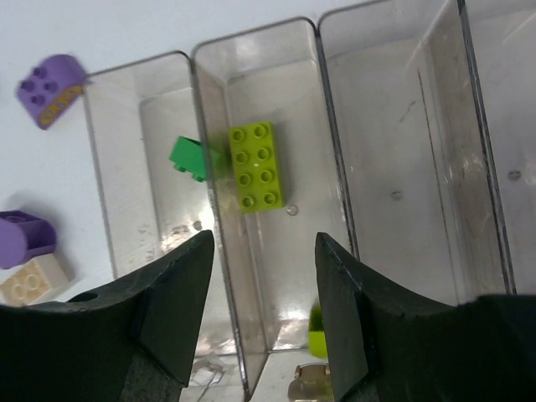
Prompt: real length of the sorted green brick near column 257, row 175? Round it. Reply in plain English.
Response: In real life, the sorted green brick near column 257, row 175 is about 6 cm long.

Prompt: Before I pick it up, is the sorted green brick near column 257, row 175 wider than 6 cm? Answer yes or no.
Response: no

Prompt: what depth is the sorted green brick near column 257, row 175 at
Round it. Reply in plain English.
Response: The picture puts the sorted green brick near column 257, row 175 at a depth of 24 cm.

